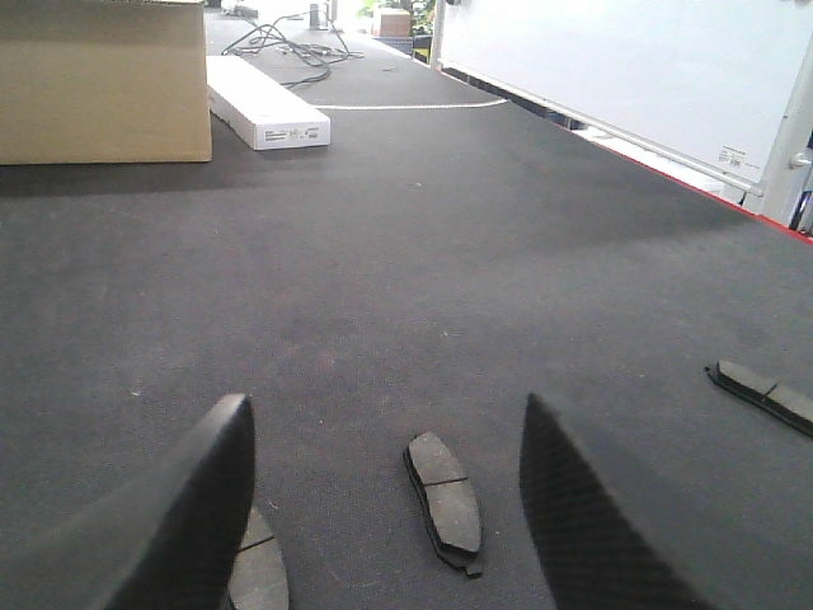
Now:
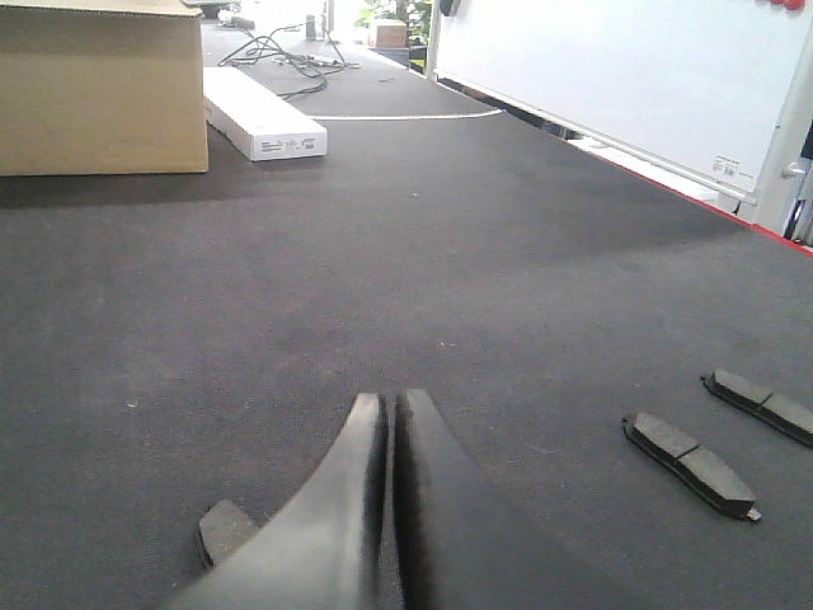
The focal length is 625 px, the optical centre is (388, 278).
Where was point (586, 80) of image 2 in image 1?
[591, 70]
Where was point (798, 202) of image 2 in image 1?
[804, 193]
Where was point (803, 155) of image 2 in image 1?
[809, 146]
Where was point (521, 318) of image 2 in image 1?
[525, 308]
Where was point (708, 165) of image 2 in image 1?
[714, 156]
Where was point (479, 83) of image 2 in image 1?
[483, 72]
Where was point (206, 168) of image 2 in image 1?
[209, 157]
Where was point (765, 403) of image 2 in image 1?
[769, 394]
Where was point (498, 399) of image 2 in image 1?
[501, 389]
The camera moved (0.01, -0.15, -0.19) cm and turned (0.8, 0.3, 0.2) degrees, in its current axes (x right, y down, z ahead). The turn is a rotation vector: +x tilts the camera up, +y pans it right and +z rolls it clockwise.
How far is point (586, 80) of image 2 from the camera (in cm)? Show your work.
In image 1: (591, 70)
Lens distortion: small
With the camera's turn undone = (591, 70) rotated by (-0.8, -0.3, -0.2) degrees = (586, 79)
Shift in y = 79 - 80 = -1 px, too small to triangulate
Depth: about 132.6 cm
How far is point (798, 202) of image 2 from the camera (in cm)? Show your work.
In image 1: (804, 193)
Lens distortion: small
With the camera's turn undone = (804, 193) rotated by (-0.8, -0.3, -0.2) degrees = (798, 201)
Shift in y = 201 - 202 = -1 px, too small to triangulate
Depth: about 96.8 cm
